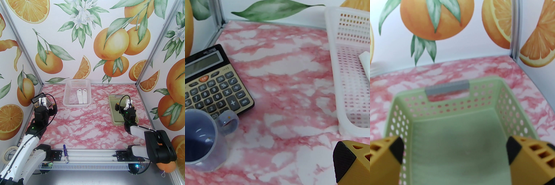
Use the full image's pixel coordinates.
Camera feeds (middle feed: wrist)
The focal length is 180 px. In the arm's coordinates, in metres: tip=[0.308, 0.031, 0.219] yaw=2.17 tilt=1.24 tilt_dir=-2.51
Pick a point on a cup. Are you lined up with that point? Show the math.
Cup: at (192, 133)
Going straight down, the gripper lands at: (262, 182)
Error right in the picture ≈ -0.120 m
Error up in the picture ≈ 0.081 m
Picture right, in the arm's axes = (cos(yaw), sin(yaw)) = (cos(2.17), sin(2.17)) = (-0.564, 0.826)
Picture up, in the arm's axes = (-sin(yaw), cos(yaw)) = (-0.826, -0.564)
Move = error right * picture right + error up * picture up = -0.120 * (-0.564, 0.826) + 0.081 * (-0.826, -0.564) = (0.001, -0.145) m
Target = tip + move = (0.308, 0.031) + (0.001, -0.145) = (0.309, -0.114) m
Distance to move = sqrt(0.001^2 + (-0.145)^2) = 0.145 m
Lined up (within 0.02 m)? 0.145 >= 0.02, so no
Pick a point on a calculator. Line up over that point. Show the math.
Calculator: at (212, 84)
Going straight down, the gripper lands at: (262, 182)
Error right in the picture ≈ -0.098 m
Error up in the picture ≈ 0.204 m
Picture right, in the arm's axes = (cos(yaw), sin(yaw)) = (cos(2.17), sin(2.17)) = (-0.564, 0.826)
Picture up, in the arm's axes = (-sin(yaw), cos(yaw)) = (-0.826, -0.564)
Move = error right * picture right + error up * picture up = -0.098 * (-0.564, 0.826) + 0.204 * (-0.826, -0.564) = (-0.113, -0.196) m
Target = tip + move = (0.308, 0.031) + (-0.113, -0.196) = (0.195, -0.165) m
Distance to move = sqrt((-0.113)^2 + (-0.196)^2) = 0.226 m
Lined up already (within 0.02 m)? 0.226 >= 0.02, so no
